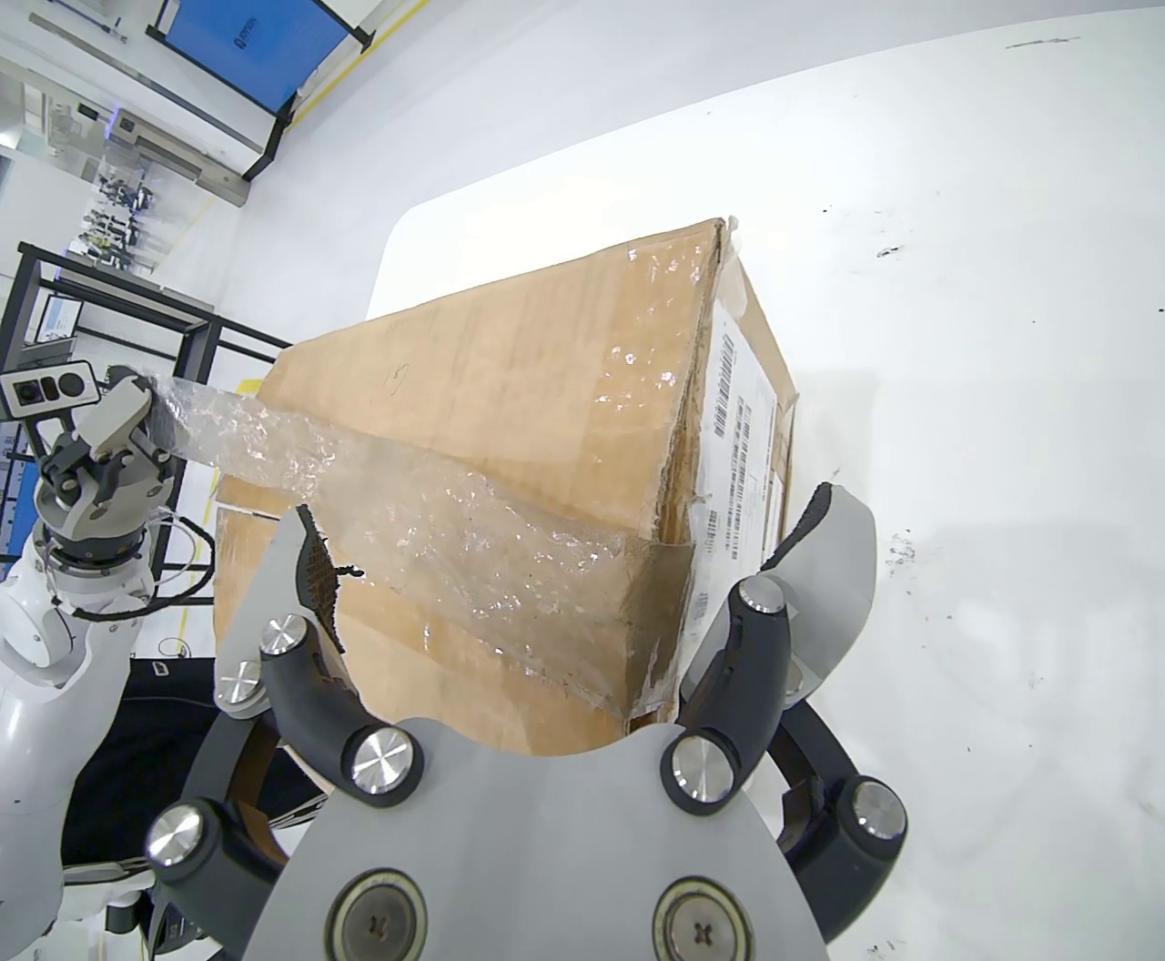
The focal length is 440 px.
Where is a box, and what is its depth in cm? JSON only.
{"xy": [621, 389], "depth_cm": 13.4}
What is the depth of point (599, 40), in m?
1.33
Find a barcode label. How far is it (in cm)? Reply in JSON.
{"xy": [725, 345], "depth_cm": 13.0}
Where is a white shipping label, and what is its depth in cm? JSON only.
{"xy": [730, 509], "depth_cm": 14.8}
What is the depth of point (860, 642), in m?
0.21
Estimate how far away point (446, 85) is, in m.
1.91
